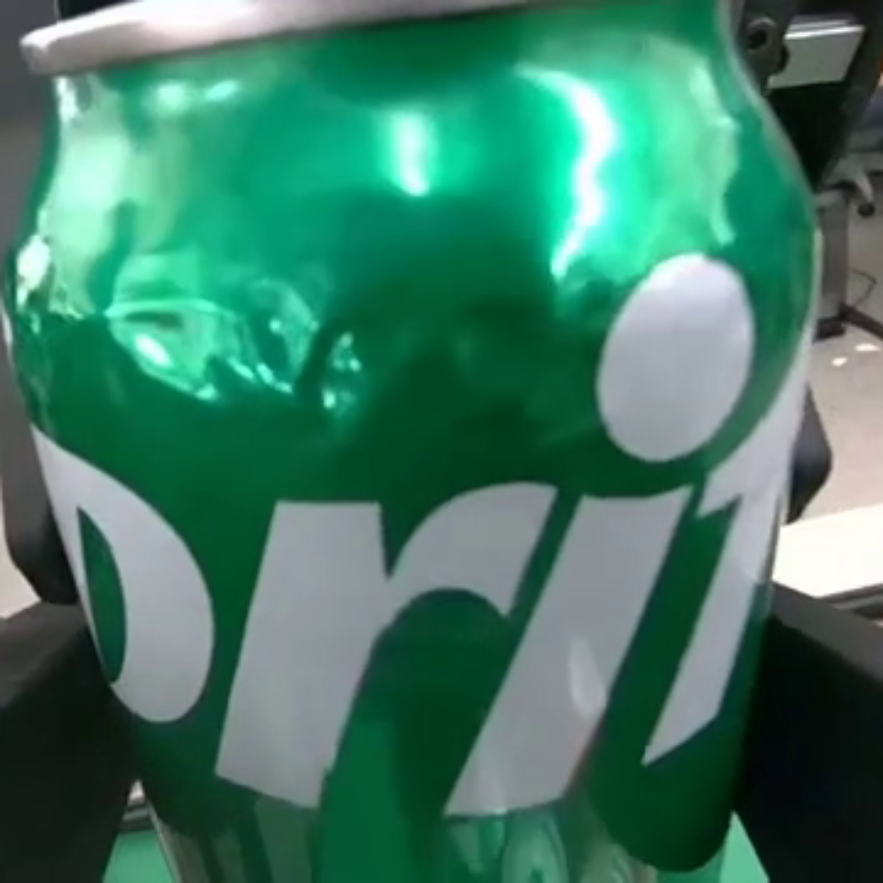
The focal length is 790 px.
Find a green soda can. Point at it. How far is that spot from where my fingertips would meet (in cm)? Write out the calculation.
Where the fingertips would meet: pixel (410, 580), depth ≈ 10.9 cm
Green soda can: pixel (415, 256), depth ≈ 5.0 cm
Ahead = object depth − fingertip depth = 5.0 − 10.9 = -5.9 cm
Right of the fingertips ≈ -0.5 cm
Down from the fingertips ≈ -3.1 cm
Total distance = √(ahead² + right² + down²) = √((-5.9)² + (-0.5)² + (-3.1)²) = 6.7 cm
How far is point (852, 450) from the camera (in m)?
2.098
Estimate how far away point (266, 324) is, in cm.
5.3
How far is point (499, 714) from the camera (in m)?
0.061
